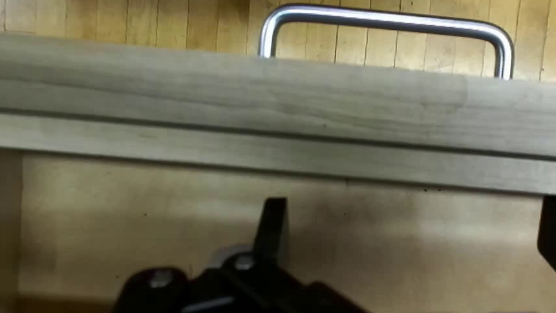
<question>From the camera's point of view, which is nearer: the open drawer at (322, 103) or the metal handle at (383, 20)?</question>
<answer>open drawer</answer>
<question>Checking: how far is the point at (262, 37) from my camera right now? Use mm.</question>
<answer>202</answer>
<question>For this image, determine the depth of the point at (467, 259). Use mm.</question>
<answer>234</answer>
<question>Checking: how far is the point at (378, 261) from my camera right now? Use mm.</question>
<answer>238</answer>
